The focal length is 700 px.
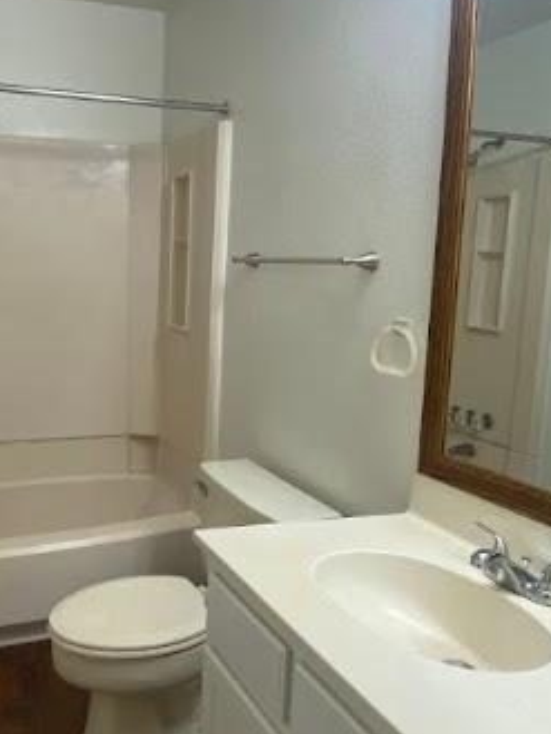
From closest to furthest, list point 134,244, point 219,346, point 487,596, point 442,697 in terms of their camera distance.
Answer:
1. point 442,697
2. point 487,596
3. point 219,346
4. point 134,244

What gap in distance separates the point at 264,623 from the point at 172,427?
70.9 inches

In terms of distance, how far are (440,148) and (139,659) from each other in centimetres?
139

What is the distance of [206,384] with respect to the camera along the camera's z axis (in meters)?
2.57

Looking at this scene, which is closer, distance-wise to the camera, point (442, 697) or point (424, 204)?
point (442, 697)

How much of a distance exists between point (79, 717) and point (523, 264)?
176 cm

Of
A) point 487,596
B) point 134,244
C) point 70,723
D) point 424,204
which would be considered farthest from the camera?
point 134,244

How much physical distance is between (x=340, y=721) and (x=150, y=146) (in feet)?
8.15

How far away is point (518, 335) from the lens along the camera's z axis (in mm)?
1448

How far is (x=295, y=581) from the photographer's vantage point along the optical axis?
127 cm

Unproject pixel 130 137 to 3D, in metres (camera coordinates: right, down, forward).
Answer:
(-0.64, -1.00, 2.98)

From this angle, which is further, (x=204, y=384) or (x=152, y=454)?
(x=152, y=454)

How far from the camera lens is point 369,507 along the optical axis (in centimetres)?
182

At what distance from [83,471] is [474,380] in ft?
6.82

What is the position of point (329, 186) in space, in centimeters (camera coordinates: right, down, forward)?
(12, -48, 194)

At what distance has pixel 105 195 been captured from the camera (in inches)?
116

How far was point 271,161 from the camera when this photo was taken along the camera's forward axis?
2.17 metres

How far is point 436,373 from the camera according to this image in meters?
1.60

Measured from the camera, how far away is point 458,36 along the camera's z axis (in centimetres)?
152

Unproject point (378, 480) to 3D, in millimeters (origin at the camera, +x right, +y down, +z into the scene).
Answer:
(228, 275, 1790)

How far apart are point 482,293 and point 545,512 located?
1.42 ft

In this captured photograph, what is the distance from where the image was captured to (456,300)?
5.14ft

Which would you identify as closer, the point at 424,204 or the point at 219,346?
the point at 424,204
